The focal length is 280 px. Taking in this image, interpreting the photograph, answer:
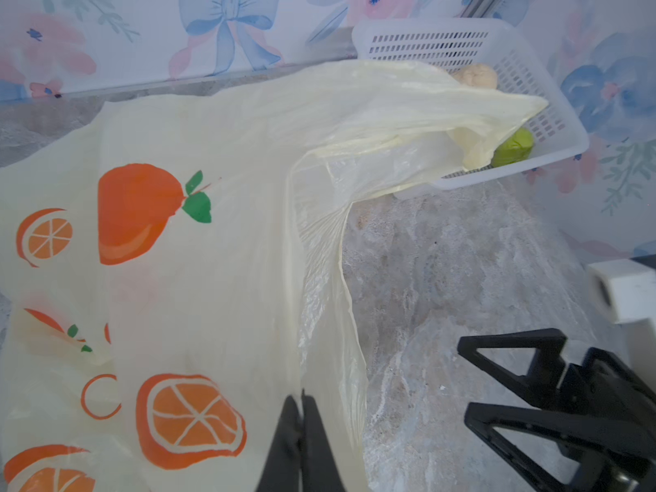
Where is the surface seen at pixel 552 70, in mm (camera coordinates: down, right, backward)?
(-299, 403, -551)

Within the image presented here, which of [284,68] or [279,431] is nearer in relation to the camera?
[279,431]

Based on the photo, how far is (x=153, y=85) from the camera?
39.1 centimetres

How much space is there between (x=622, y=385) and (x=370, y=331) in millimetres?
219

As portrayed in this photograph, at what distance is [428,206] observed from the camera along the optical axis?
476 millimetres

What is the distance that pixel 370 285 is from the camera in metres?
0.393

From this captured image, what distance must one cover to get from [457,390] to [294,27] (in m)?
0.571

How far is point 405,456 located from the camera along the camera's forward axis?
1.094ft

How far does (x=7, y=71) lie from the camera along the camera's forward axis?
1.005 feet

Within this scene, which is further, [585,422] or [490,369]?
[490,369]

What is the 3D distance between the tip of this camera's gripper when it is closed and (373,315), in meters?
0.297

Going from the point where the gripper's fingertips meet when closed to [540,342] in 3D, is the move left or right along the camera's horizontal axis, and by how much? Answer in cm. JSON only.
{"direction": "right", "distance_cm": 18.9}

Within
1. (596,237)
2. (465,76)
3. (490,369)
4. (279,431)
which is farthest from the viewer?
(596,237)

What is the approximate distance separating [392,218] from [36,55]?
0.513 m

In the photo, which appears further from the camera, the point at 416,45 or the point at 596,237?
the point at 596,237

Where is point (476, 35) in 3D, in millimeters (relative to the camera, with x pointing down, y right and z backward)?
(-342, 254, -514)

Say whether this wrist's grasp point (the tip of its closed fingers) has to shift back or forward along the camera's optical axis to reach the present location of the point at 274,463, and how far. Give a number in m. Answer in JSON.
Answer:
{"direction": "back", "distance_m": 0.031}

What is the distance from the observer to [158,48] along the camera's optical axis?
378 millimetres

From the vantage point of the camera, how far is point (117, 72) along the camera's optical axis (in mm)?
374

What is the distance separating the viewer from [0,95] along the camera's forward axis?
0.319 metres

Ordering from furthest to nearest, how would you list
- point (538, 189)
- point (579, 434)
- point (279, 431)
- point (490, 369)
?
point (538, 189) > point (490, 369) > point (579, 434) > point (279, 431)

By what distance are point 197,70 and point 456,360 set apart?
569 millimetres

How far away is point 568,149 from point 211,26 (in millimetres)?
564

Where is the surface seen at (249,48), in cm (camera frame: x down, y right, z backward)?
(-30.4, -13.1, -44.7)

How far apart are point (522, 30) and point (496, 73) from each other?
11.3 cm

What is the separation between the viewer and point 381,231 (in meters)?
0.429

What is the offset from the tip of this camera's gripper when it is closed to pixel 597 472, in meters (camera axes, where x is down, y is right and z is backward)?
(0.063, 0.155, -0.070)
